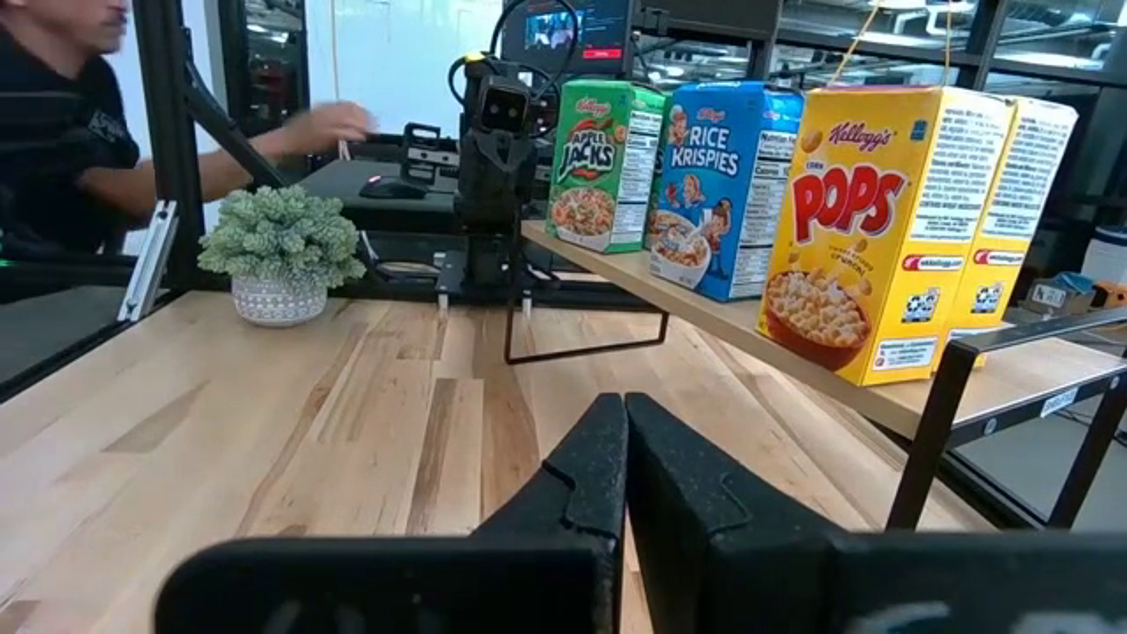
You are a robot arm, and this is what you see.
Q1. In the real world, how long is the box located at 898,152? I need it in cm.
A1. about 11.9 centimetres

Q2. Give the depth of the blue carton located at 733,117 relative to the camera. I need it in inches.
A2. about 12.7 inches

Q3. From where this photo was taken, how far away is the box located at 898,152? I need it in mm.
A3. about 220 millimetres

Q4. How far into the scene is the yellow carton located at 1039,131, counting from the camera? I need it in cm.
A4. about 22.9 centimetres

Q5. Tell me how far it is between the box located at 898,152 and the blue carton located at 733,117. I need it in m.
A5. about 0.118 metres

